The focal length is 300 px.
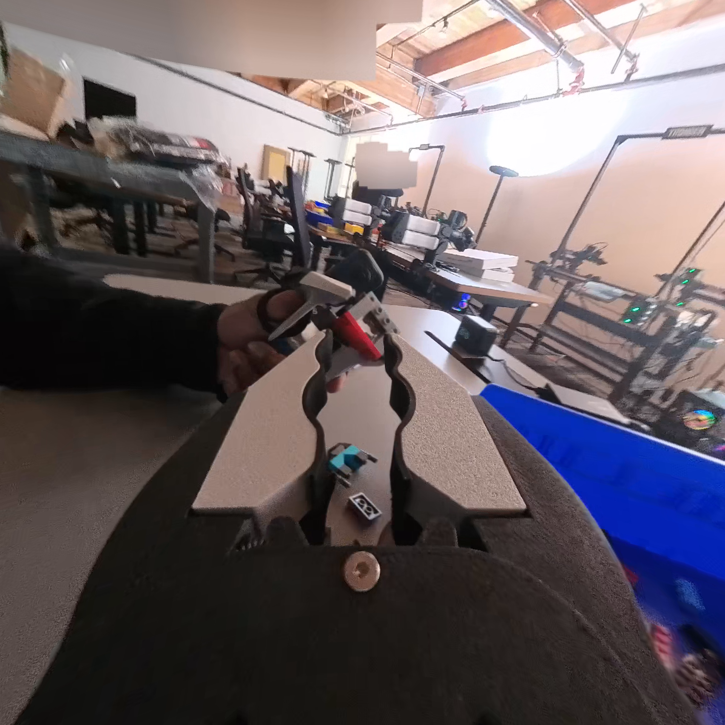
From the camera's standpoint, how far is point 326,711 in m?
0.038

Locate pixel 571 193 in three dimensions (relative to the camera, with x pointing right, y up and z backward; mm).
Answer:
(2402, 1938, -3496)

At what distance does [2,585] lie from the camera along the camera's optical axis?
0.157 metres

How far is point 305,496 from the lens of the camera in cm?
7.1

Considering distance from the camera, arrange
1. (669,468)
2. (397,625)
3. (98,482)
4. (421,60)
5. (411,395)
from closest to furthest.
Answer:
(397,625) < (411,395) < (98,482) < (669,468) < (421,60)

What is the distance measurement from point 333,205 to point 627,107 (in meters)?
3.566

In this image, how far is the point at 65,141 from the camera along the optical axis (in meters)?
1.301

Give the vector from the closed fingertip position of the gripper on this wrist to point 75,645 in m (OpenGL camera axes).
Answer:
(-0.041, -0.057, 0.108)

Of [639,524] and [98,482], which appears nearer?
[98,482]

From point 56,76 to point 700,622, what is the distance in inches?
119.26

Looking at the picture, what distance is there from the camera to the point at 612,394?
2.449 m

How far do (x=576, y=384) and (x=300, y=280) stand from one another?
10.998 ft

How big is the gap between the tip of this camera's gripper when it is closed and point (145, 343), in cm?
24.0

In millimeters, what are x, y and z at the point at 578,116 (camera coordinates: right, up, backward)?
(2440, 2777, -3434)

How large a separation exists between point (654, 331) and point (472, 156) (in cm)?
363.9

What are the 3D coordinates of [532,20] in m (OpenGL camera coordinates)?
(1.611, 3.228, -2.875)

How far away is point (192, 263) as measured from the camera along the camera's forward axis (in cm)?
231.7

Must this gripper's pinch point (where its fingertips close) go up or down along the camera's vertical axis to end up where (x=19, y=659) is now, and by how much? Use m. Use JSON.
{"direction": "down", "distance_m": 0.148}

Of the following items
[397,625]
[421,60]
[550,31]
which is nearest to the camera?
[397,625]

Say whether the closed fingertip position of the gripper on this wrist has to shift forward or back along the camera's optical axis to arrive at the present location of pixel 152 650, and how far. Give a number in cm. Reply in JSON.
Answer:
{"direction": "back", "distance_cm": 11.1}

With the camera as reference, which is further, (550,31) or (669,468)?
(550,31)

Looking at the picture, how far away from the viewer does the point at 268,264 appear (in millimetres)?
3167

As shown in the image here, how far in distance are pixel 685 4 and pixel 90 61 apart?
7.118m

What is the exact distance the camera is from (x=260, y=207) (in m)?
3.737

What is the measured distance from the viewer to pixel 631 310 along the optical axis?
6.863 ft

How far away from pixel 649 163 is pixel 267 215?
3731 mm

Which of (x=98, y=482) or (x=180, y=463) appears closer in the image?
(x=180, y=463)
